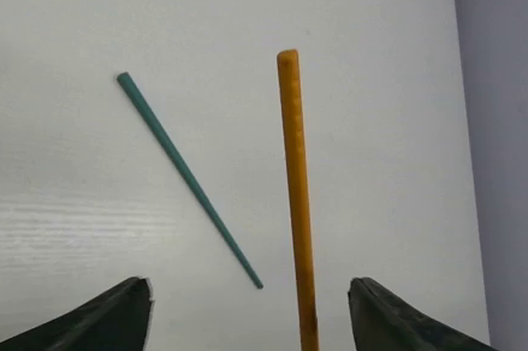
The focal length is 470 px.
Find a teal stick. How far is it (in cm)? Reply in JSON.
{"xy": [126, 83], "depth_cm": 30.1}
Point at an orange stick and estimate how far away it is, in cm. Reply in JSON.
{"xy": [306, 328], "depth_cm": 15.8}
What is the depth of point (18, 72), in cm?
25.4
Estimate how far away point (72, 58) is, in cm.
27.9
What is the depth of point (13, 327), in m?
0.239
